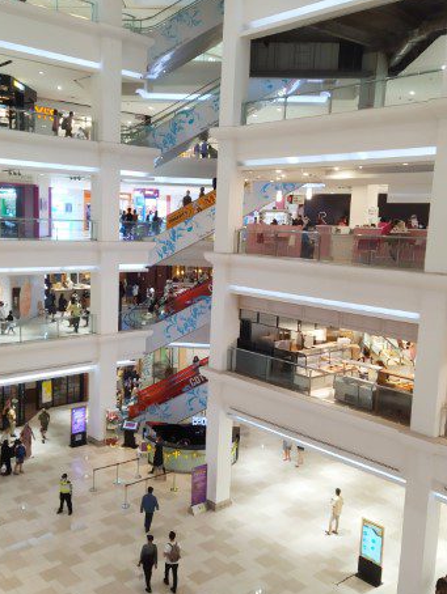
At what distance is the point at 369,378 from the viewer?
12.3 meters

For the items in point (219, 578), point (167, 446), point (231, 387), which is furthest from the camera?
point (167, 446)

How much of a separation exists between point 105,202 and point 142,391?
6.22 metres

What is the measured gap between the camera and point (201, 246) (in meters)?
20.2

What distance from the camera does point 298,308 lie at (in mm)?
12774

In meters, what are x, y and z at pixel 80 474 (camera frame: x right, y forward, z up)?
(-3.81, 15.79, -4.74)

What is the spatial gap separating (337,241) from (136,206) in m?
20.2

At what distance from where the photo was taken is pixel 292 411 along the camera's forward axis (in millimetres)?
12412

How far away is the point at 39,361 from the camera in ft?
54.4

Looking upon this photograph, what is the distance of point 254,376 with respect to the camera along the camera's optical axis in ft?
43.7

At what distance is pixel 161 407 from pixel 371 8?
12.3 meters

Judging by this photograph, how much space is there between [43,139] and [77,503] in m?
9.34

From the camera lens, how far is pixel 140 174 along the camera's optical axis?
1846cm

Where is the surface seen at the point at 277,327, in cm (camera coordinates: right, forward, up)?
(148, 1672, -86)

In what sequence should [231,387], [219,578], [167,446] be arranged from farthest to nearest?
[167,446] > [231,387] > [219,578]

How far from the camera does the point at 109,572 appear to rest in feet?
37.3

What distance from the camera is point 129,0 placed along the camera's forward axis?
22.3 meters

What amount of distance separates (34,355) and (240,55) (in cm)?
944

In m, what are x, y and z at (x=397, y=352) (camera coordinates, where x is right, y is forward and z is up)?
(5.31, 18.58, -1.70)

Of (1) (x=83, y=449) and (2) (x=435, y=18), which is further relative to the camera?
(1) (x=83, y=449)

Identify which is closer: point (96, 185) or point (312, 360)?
point (312, 360)

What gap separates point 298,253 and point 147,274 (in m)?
19.5

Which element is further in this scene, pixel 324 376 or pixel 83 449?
pixel 83 449
